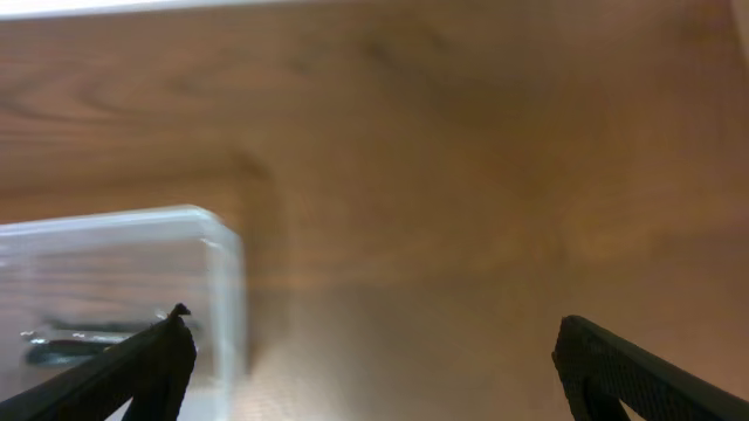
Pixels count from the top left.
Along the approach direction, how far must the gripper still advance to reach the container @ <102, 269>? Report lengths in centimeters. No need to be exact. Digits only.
26
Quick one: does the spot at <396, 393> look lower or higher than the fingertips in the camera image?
lower
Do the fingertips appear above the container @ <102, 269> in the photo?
no
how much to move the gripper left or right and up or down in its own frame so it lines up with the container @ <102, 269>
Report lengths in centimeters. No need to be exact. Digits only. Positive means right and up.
-29, -15
